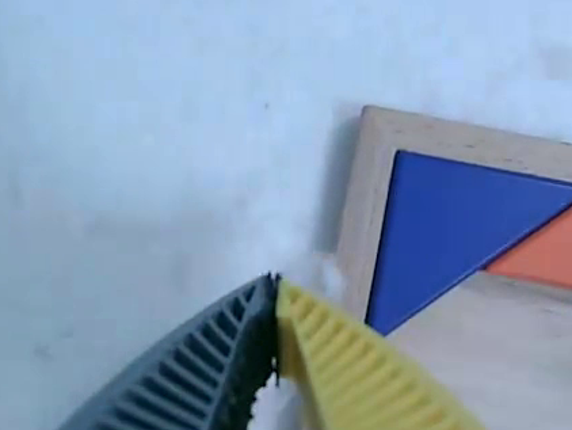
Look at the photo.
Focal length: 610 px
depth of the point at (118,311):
15.3 centimetres
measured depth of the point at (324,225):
15.4 centimetres
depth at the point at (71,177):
15.6 centimetres
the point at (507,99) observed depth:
15.6 centimetres
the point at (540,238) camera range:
14.4 centimetres
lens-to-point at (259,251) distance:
15.4 centimetres
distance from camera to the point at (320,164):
15.5 centimetres
